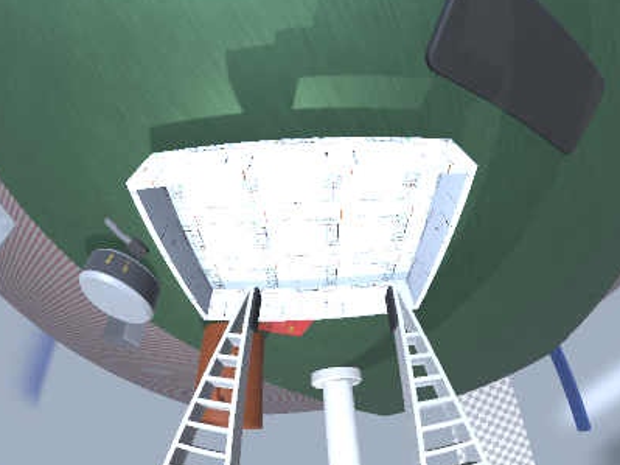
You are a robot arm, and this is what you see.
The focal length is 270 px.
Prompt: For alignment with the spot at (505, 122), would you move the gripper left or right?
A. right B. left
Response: A

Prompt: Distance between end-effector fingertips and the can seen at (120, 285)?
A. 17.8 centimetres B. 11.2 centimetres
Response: A

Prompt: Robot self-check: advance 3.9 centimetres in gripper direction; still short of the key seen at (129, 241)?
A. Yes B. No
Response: A

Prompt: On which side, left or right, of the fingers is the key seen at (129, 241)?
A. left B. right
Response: A

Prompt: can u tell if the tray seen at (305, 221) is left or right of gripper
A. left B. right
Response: A

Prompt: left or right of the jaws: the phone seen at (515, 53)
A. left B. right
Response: B

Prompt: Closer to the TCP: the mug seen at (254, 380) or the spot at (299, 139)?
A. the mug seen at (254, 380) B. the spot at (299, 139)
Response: B

